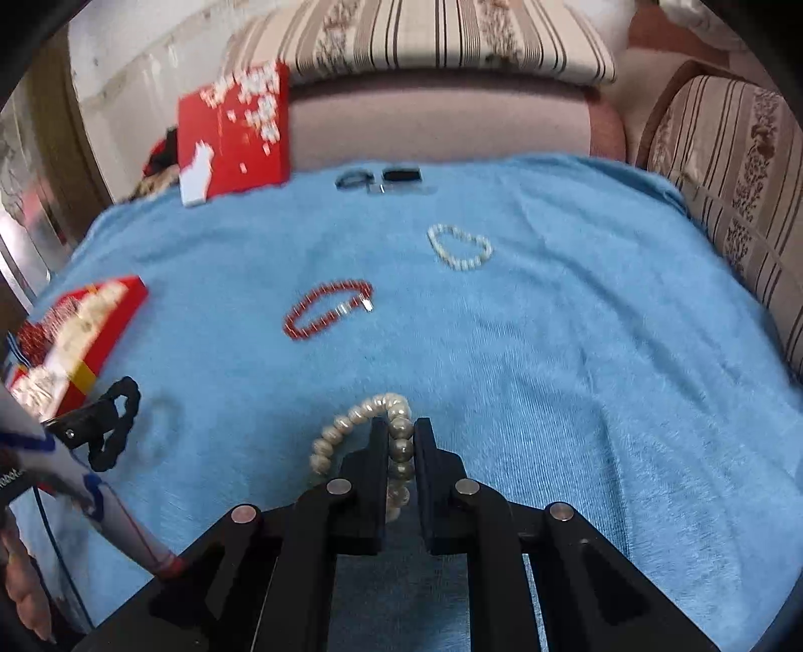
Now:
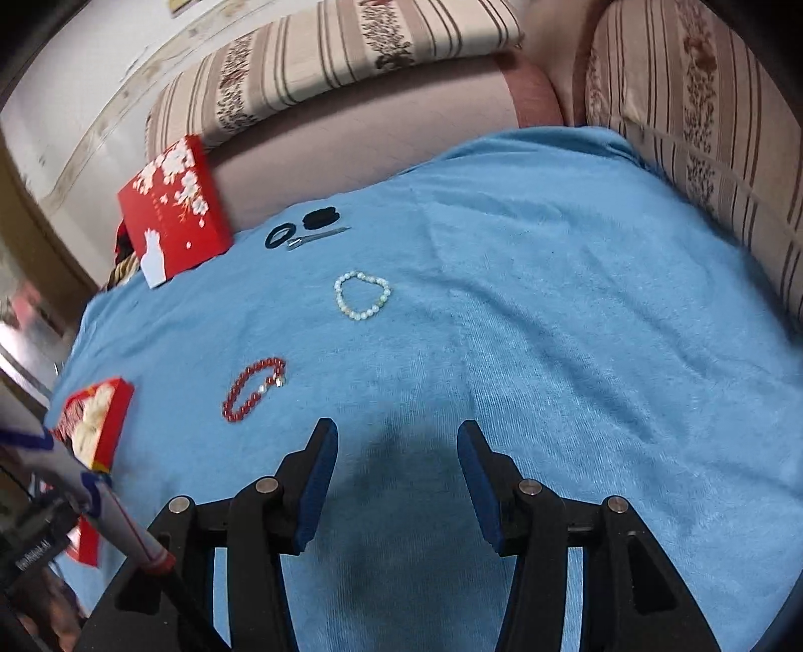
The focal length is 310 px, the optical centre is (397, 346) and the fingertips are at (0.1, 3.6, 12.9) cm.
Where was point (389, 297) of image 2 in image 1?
[492, 254]
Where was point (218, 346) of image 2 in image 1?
[277, 264]
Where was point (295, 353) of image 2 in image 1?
[383, 284]
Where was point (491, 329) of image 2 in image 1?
[590, 303]
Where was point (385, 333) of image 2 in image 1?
[487, 285]
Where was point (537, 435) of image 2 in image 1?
[634, 394]
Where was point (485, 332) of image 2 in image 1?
[586, 304]
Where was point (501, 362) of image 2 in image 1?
[602, 331]
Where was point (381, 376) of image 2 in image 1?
[488, 321]
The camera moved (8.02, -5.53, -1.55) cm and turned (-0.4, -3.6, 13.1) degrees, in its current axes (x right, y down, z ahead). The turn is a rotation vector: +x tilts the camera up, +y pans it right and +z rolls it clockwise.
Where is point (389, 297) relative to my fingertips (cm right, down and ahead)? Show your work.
In image 1: (492, 254)
Lens distortion: small
With the camera's turn undone = (492, 254) rotated by (0.4, 3.6, -13.1) degrees = (489, 228)
Shift in x = 489 − 389 = 100 px
Pixels from centre = 489 − 397 = 92 px
Depth = (focal length × move right − pixels from centre × move ahead) / shift = (310 × 8.02 − 92 × (-1.55)) / 100 = (2486.2 − (-142.6)) / 100 = 2628.8 / 100 = 26.3 cm
Right of the camera = (x − centre x) × depth / focal length = (389 − 397) × 26.3 / 310 = -0.7 cm
Down from the camera = (y − centre y) × depth / focal length = (297 − 346) × 26.3 / 310 = -4.2 cm
From the fingertips = (right, down, depth) − fingertips = (-0.7, -4.2, 26.3) − (0.1, 3.6, 12.9) = (-0.8, -7.8, 13.4) cm
Between the fingers? no
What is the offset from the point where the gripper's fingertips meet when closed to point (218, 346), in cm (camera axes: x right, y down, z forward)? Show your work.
In image 1: (277, 264)
Lens distortion: too large to triangulate
Estimated depth ≈ 28.9 cm
Right of the camera ≈ -19.0 cm
Down from the camera ≈ 0.0 cm
From the fingertips = (right, down, depth) − fingertips = (-19.0, 0.0, 28.9) − (0.1, 3.6, 12.9) = (-19.1, -3.6, 16.0) cm
Between the fingers? no
